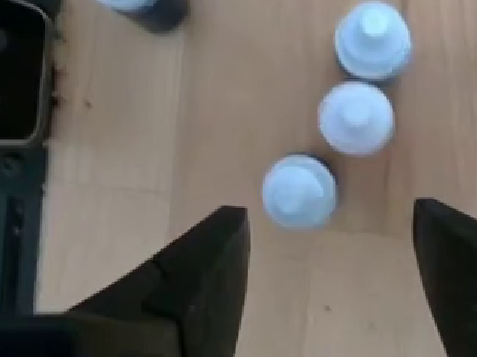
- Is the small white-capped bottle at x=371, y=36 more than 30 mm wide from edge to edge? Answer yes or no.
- No
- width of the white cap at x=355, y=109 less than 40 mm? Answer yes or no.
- Yes
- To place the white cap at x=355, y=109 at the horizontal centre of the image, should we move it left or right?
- Left
